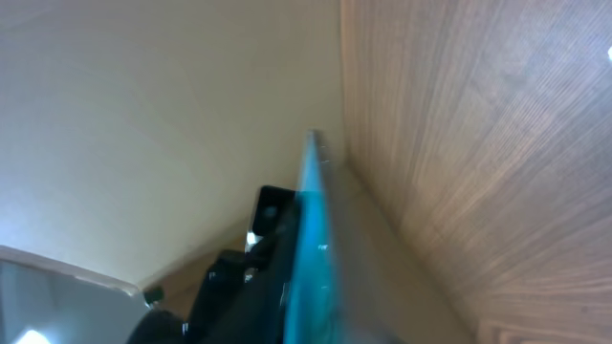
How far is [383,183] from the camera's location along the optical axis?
2.644ft

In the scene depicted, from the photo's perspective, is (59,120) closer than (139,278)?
Yes

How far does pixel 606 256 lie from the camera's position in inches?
12.00

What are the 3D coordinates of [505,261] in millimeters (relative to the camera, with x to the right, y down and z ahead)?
(308, 138, 468)

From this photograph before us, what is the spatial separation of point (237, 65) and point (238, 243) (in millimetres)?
639

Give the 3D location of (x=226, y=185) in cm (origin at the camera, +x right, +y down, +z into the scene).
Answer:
(-19.2, 3.7, 77.5)

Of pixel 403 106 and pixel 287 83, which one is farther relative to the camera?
pixel 287 83

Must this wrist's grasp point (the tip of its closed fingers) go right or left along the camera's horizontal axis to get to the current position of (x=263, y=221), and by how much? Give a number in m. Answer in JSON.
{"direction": "left", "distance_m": 0.029}

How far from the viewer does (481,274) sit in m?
0.559

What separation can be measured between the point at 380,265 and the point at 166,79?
0.710 m

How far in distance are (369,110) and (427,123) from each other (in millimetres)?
187

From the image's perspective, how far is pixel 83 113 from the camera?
0.458m

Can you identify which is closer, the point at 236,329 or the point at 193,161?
the point at 236,329

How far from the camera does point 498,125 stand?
34.9 cm

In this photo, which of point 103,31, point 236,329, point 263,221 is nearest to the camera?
point 236,329

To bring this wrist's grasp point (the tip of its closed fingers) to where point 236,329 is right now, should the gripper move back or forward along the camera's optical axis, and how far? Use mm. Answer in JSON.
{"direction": "back", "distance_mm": 33}

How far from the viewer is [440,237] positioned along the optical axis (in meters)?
0.645

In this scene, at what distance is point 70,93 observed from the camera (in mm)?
427

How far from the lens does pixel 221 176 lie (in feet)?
2.417

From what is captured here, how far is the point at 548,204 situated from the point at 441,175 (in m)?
0.184

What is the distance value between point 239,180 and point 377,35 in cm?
47.1

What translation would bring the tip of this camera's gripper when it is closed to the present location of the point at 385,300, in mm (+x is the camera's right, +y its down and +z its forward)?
(224, 315, 738)

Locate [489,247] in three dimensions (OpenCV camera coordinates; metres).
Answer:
(0.297, 0.121, 0.490)

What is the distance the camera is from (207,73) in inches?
20.15

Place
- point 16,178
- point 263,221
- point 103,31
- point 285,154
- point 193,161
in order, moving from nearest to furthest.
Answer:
1. point 263,221
2. point 103,31
3. point 16,178
4. point 193,161
5. point 285,154

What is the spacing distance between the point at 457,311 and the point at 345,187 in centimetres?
45.0

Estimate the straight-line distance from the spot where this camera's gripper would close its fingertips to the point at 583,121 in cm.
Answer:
30.0
